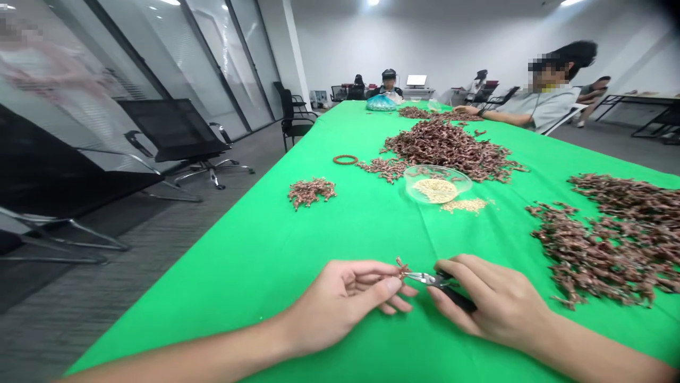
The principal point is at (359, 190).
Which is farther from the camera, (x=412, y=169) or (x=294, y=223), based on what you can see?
(x=412, y=169)

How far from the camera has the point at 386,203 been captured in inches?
14.67

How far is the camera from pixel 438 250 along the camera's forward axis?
0.896ft

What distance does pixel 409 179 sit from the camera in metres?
0.465

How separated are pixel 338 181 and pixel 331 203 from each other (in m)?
0.109

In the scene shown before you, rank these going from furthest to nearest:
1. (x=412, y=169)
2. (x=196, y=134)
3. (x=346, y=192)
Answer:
(x=196, y=134) → (x=412, y=169) → (x=346, y=192)

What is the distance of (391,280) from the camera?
18.3 cm

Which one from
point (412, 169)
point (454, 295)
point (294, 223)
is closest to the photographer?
point (454, 295)

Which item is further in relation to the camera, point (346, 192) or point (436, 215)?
point (346, 192)

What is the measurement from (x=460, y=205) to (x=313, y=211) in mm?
321

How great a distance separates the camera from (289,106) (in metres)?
1.966

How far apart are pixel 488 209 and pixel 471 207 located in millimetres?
35

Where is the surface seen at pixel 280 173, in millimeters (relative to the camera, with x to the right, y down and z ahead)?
(-226, -66, 484)

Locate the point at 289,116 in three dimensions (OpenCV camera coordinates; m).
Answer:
(-0.826, -1.180, 2.008)

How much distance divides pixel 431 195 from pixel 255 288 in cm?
38.7

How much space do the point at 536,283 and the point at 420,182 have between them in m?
0.294

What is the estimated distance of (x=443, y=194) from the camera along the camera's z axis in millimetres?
384

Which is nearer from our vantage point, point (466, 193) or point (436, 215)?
point (436, 215)

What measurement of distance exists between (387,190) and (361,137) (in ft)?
1.611

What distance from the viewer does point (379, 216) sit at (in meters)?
0.341

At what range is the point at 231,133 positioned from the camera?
2.870 m

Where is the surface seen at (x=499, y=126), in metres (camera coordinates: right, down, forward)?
(0.820, -0.501, 0.978)

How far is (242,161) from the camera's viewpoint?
2878 millimetres
